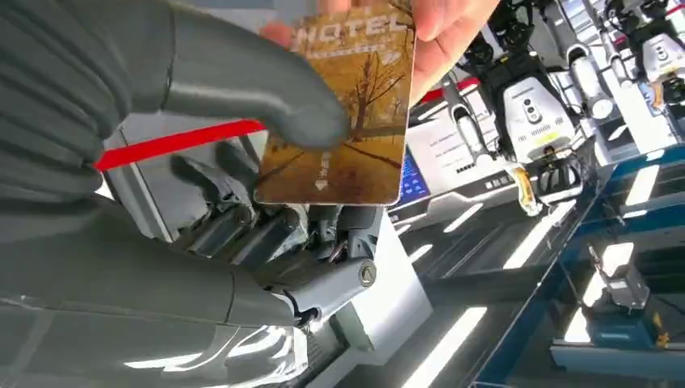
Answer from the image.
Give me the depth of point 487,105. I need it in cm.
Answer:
The depth is 180.1 cm.
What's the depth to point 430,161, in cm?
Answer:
I'd say 650.4 cm.
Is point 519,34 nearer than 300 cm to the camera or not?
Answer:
yes
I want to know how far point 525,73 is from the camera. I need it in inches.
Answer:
Looks like 66.1 in.
